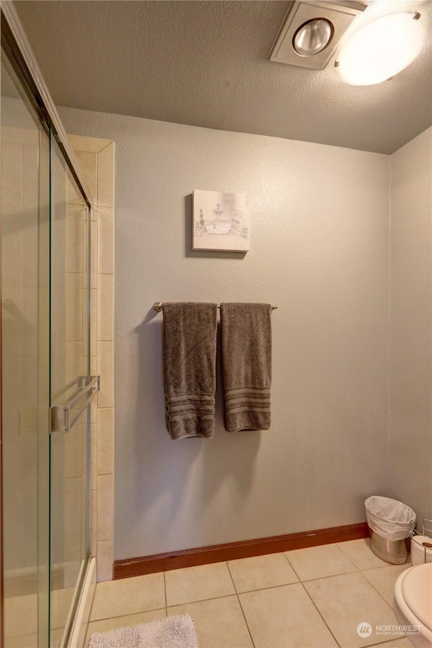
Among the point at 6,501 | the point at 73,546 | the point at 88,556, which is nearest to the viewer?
the point at 6,501

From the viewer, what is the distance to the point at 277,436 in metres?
1.55

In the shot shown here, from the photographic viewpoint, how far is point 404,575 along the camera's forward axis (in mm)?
1020

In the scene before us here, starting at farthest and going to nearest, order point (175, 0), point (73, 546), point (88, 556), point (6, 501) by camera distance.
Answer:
point (88, 556) > point (73, 546) > point (175, 0) > point (6, 501)

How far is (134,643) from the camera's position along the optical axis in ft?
3.52

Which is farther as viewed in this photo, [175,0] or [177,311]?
[177,311]

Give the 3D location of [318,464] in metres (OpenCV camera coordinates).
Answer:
(0.57, 0.78, 1.61)

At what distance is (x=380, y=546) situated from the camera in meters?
1.51

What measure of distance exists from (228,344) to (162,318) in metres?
0.34

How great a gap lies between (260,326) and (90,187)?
3.35 ft

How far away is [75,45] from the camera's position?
3.34ft

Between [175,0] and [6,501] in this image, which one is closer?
[6,501]

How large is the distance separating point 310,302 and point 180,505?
1241 millimetres

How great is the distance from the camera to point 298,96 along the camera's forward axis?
48.8 inches

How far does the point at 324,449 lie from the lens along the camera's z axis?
1614 millimetres

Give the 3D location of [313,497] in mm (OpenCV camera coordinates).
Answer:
(540, 960, 1604)

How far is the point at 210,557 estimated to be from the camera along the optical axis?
146 centimetres

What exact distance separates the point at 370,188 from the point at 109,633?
7.93ft

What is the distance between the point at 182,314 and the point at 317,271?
0.79m

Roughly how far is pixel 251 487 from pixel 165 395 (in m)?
0.70

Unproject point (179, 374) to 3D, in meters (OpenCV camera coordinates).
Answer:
(-0.17, 0.23, 1.33)

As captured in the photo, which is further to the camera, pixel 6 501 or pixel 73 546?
pixel 73 546

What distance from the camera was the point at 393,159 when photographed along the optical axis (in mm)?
1673
